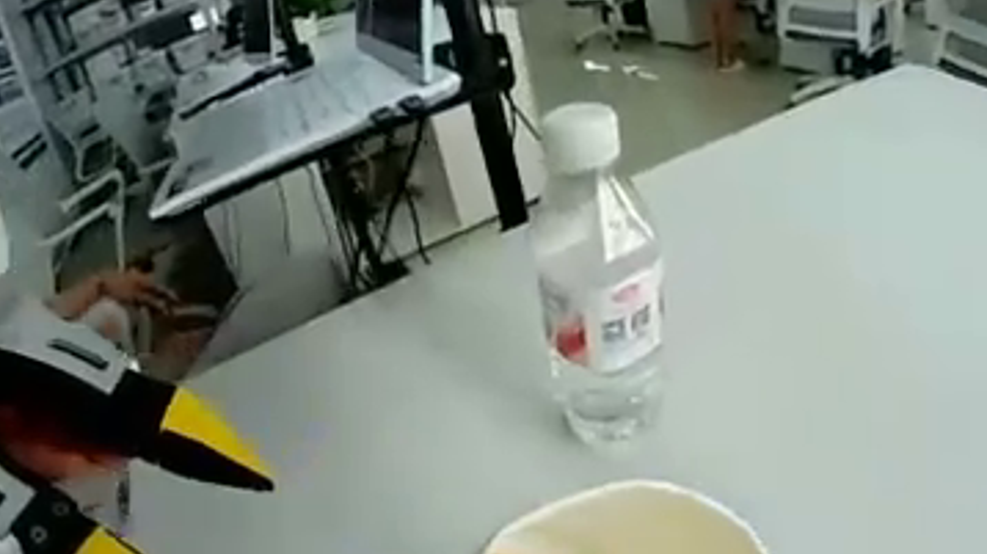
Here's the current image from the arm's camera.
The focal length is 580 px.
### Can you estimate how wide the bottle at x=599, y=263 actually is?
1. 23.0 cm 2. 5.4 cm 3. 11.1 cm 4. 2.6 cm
2

